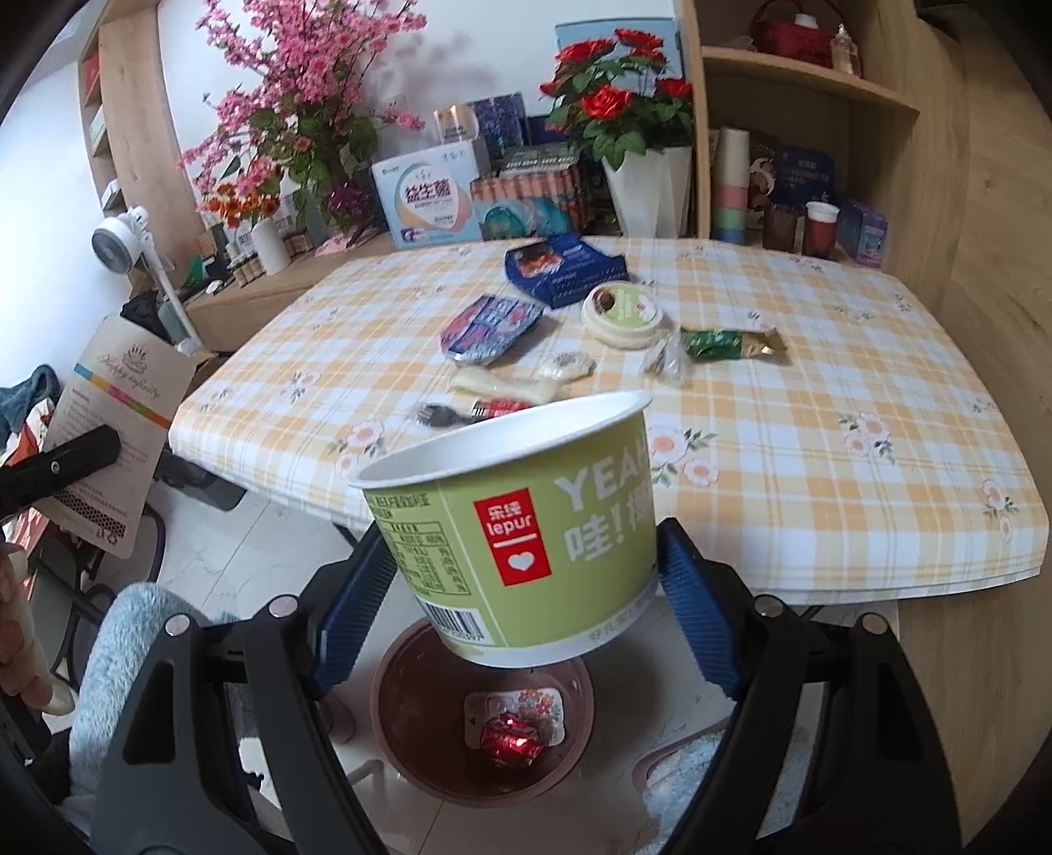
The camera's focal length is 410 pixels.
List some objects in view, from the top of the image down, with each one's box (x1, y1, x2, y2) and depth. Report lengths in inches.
- dark blue box: [469, 93, 531, 161], 28.6 in
- dark blue box: [771, 145, 836, 213], 24.8 in
- white flower vase: [603, 147, 692, 238], 23.7 in
- white flower vase: [251, 217, 291, 276], 42.1 in
- purple snack package: [440, 295, 543, 365], 17.0 in
- green snack wrapper: [681, 329, 786, 361], 14.1 in
- red foil wrapper: [473, 399, 531, 419], 13.9 in
- red foil wrapper: [479, 712, 546, 768], 19.1 in

